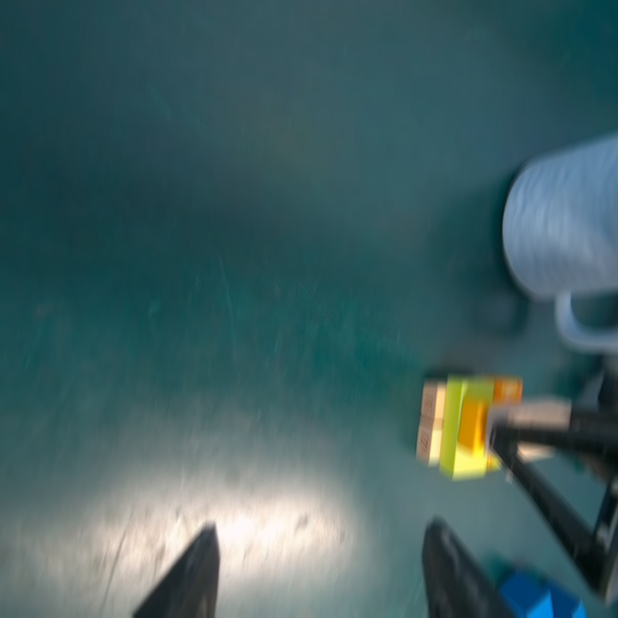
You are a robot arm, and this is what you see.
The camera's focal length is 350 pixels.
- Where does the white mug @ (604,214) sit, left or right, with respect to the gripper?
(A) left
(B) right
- (B)
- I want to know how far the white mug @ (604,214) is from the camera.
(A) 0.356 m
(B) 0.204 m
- (B)
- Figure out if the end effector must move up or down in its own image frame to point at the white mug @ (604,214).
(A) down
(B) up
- (B)
